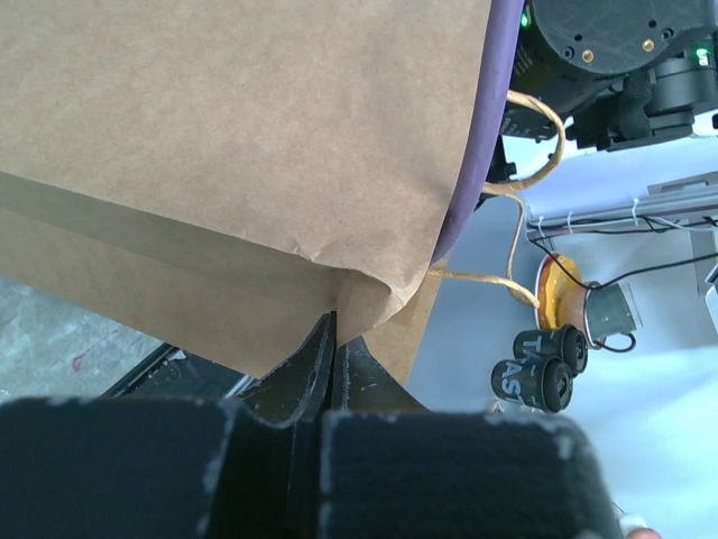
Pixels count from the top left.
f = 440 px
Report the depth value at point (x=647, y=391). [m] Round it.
0.88

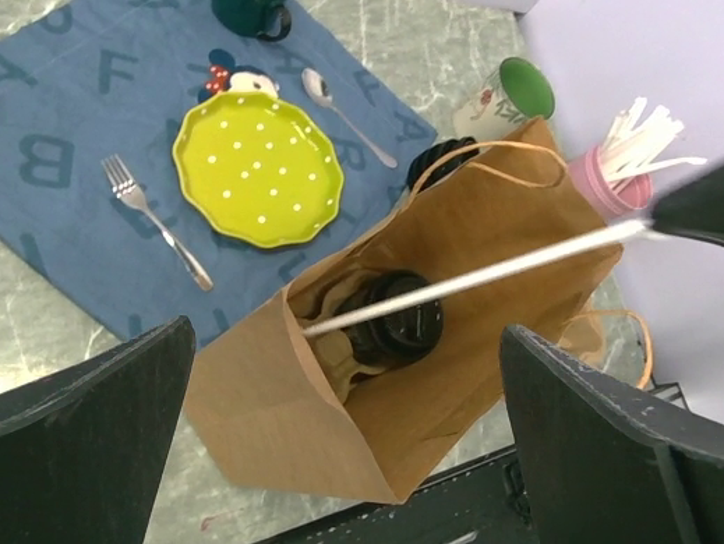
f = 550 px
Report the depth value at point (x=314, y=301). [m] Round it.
0.58

